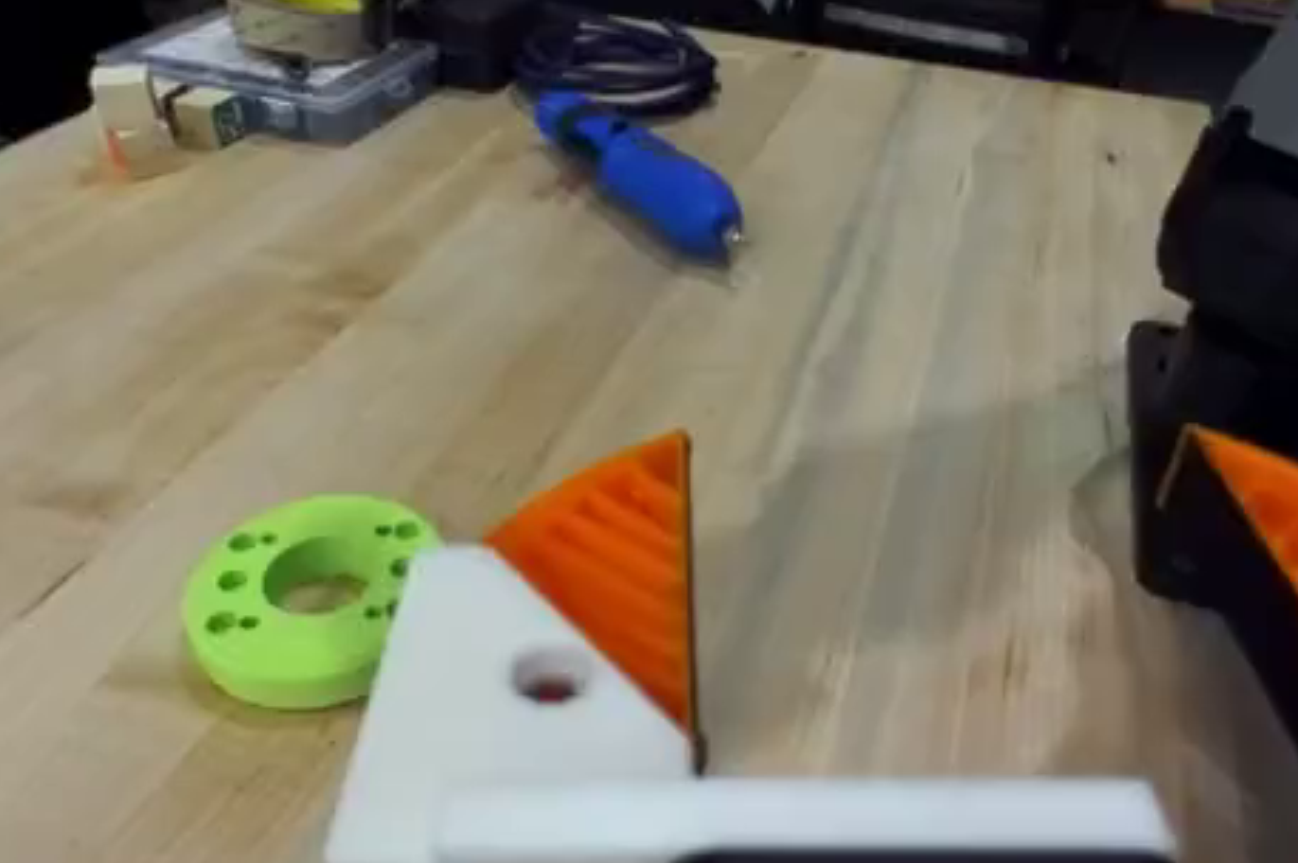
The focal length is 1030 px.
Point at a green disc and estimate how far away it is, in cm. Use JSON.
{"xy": [291, 597], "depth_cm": 37.3}
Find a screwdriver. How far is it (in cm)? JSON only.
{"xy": [663, 185], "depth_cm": 58.5}
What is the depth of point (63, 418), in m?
0.45
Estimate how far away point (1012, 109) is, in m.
0.81
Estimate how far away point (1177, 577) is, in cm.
39.7
